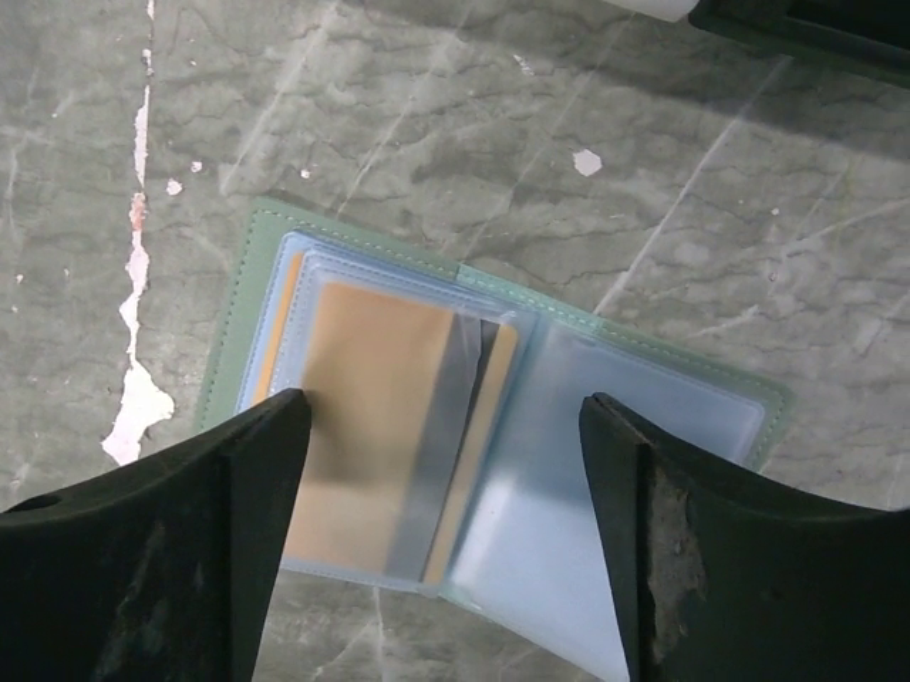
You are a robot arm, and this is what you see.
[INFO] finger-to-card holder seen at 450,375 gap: 1.5 centimetres
